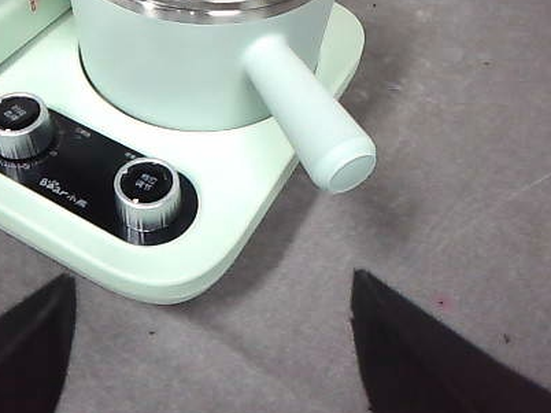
[request] Is the pot @ column 174, row 66 on the left or right of the gripper as seen in the photo?
[reply] Left.
